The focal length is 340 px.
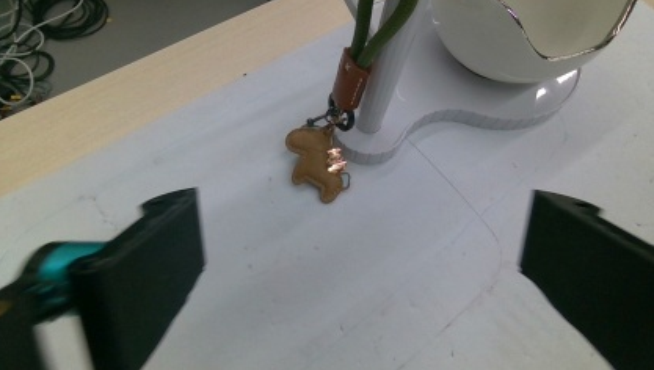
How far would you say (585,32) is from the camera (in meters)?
0.250

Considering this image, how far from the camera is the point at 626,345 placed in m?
0.066

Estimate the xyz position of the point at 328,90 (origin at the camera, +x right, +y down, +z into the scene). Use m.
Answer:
(0.001, -0.078, 0.280)

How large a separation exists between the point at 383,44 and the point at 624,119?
264 millimetres

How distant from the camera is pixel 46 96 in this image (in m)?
0.978

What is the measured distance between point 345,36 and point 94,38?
1127mm

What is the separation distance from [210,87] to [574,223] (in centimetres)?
28.3

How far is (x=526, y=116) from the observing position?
269 mm

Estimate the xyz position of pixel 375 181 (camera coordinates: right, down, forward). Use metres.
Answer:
(0.036, -0.003, 0.252)

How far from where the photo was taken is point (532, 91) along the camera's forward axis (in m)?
0.278

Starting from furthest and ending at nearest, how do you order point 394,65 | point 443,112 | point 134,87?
1. point 134,87
2. point 443,112
3. point 394,65

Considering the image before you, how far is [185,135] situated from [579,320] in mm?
250

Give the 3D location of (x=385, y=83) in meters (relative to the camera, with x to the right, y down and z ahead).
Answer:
(0.035, -0.062, 0.207)

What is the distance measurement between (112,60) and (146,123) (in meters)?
0.987

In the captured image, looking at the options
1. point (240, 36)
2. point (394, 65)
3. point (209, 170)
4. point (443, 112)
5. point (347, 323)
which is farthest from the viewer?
point (240, 36)

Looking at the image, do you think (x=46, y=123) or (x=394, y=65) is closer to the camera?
(x=394, y=65)

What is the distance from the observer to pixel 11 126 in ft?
0.879

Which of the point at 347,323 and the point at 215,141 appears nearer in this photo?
the point at 347,323

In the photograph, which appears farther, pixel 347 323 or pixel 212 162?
pixel 212 162

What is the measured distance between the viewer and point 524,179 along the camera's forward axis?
262 mm

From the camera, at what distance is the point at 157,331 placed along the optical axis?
0.071 metres

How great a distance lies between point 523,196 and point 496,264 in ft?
0.196

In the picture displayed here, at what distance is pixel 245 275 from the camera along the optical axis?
8.63 inches
